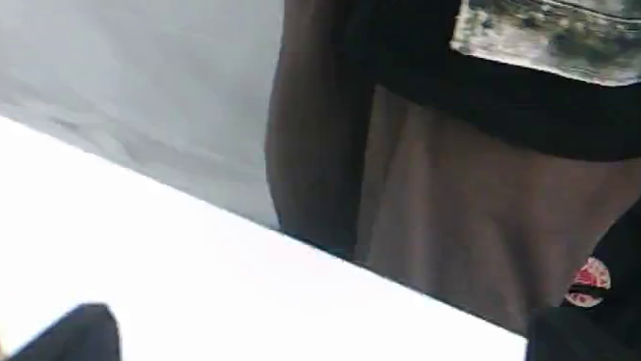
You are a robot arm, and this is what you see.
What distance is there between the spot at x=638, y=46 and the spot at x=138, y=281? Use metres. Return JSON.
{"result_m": 0.305}
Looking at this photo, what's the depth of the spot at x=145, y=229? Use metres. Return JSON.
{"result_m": 0.503}
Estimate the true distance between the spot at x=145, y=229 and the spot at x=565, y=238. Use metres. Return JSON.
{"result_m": 0.312}
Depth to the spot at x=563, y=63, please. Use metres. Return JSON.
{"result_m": 0.483}
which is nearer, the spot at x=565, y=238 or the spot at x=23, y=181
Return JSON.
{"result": "spot at x=23, y=181"}
